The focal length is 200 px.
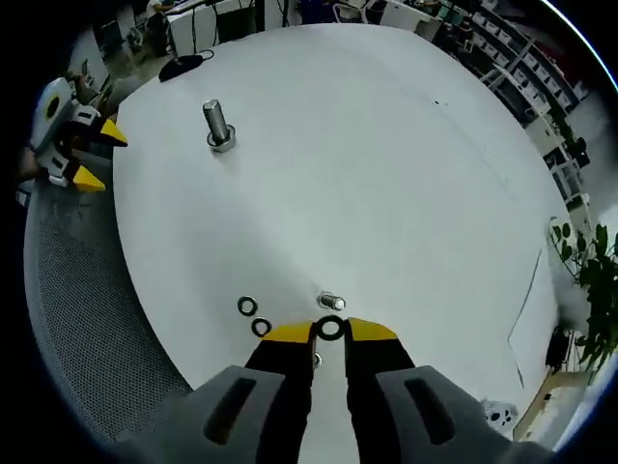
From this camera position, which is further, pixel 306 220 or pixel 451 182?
pixel 451 182

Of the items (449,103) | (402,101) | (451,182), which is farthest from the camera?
(449,103)

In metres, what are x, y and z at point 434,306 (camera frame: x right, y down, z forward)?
(0.127, 0.087, 0.196)

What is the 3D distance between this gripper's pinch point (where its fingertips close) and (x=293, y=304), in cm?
6.6

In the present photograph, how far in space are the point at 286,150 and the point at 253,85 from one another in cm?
16.6

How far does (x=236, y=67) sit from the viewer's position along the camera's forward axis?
0.918ft

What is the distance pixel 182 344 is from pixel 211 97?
0.354m

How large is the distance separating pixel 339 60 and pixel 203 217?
401mm

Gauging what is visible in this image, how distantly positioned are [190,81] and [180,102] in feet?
0.254

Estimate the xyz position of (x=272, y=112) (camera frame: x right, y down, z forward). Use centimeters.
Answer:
(-6.9, -16.4, 24.5)

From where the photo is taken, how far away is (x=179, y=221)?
18.5cm

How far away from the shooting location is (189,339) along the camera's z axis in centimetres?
15.2

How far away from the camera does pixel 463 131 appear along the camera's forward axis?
0.306m

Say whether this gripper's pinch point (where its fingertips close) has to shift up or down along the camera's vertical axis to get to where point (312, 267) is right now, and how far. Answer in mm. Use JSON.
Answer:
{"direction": "up", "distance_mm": 20}

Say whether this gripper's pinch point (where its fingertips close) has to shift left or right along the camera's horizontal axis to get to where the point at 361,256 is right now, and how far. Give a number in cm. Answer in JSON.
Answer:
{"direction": "right", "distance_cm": 2.8}

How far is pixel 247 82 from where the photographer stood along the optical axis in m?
0.264

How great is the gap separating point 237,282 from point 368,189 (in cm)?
17.1

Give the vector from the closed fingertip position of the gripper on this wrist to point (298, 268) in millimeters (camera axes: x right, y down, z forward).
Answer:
(-34, -20, 63)

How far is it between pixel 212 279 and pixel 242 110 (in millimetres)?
231

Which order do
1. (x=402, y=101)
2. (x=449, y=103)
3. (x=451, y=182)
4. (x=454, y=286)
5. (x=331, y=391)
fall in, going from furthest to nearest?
(x=449, y=103), (x=402, y=101), (x=451, y=182), (x=454, y=286), (x=331, y=391)

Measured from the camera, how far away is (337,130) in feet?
0.814

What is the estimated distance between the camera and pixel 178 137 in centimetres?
21.7

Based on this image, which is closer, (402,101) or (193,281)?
(193,281)

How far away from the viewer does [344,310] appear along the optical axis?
0.184 m

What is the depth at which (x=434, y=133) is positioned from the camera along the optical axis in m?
0.281

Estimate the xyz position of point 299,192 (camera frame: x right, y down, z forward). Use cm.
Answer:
(-2.4, -4.0, 21.3)

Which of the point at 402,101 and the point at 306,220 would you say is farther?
the point at 402,101
